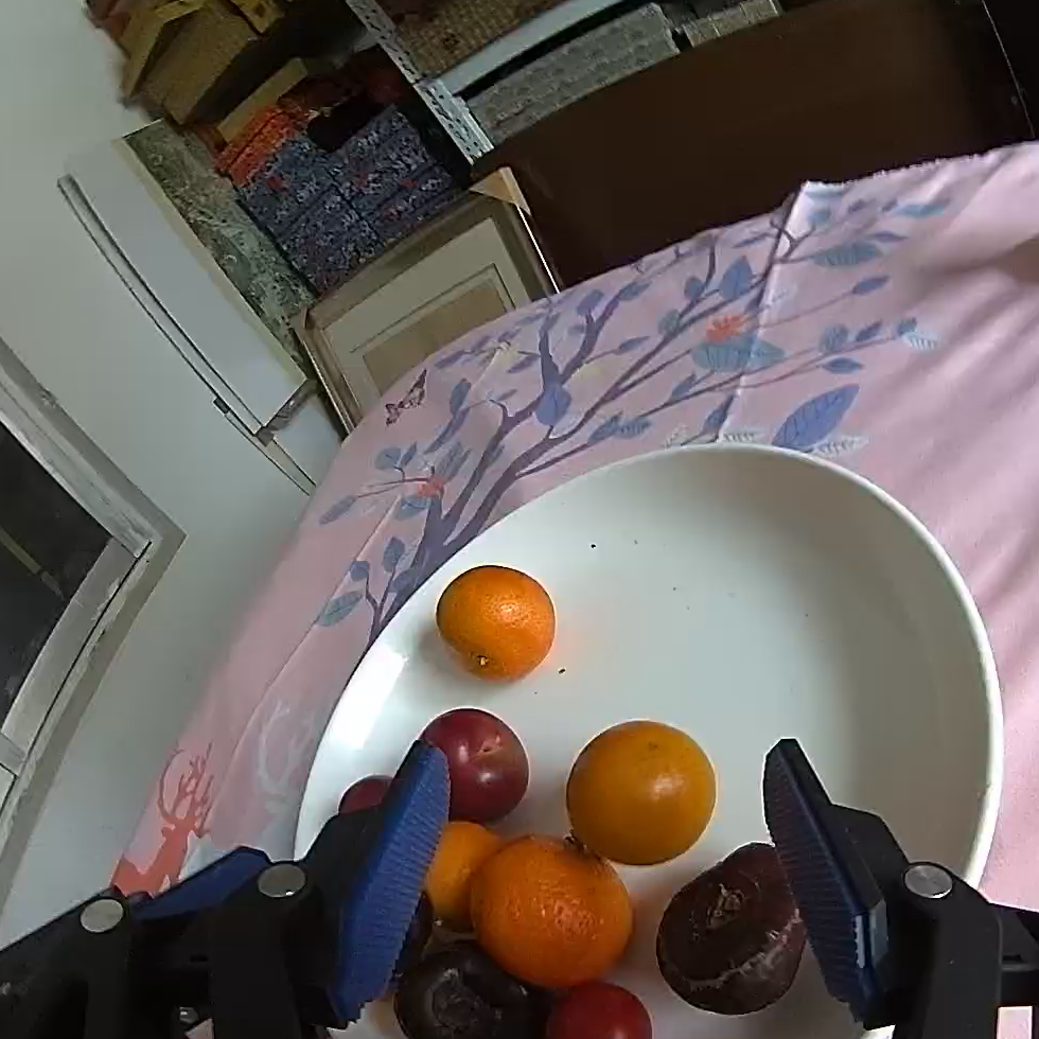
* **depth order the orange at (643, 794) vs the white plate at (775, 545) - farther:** the white plate
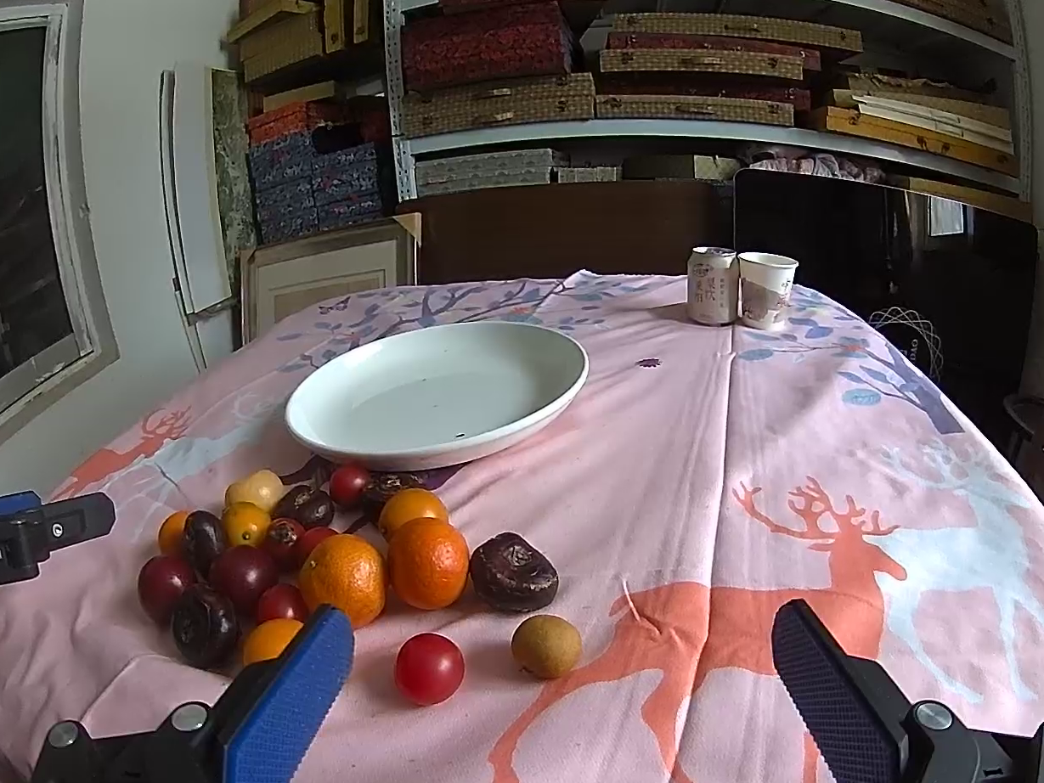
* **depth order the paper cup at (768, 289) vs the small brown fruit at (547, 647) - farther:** the paper cup
